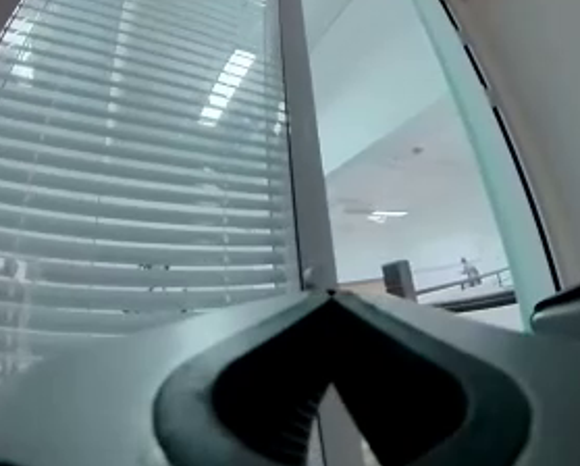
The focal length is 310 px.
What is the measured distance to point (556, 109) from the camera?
97.7 cm

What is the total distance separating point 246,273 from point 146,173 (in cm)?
15.8

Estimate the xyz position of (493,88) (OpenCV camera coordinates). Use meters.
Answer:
(0.814, -0.539, 0.991)

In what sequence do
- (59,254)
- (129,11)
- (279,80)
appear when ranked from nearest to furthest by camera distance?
(59,254), (129,11), (279,80)

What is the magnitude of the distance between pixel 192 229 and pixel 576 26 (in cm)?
163.3

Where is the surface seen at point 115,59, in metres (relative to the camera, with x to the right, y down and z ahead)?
(-0.229, -0.203, 0.334)

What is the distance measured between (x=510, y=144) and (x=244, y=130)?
1.018m

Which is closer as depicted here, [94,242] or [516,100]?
[94,242]

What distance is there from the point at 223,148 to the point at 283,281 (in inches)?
7.16

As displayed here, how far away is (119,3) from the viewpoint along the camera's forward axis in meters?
0.344

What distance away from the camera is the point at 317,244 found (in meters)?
0.408

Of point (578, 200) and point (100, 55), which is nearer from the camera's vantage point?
point (100, 55)

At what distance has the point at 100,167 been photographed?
1.022 ft

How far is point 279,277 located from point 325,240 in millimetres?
76

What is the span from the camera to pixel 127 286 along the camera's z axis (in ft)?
1.009

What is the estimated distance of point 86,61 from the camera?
0.314 metres

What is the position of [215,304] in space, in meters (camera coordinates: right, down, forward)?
(-0.080, 0.078, 0.348)

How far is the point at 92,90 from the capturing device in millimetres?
315

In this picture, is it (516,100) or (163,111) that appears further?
(516,100)

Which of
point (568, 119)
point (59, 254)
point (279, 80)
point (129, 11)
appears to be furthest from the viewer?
point (568, 119)

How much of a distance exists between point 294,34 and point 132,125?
0.343 m

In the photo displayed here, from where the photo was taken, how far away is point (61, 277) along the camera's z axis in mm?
276

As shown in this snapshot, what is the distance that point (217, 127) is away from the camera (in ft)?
1.286
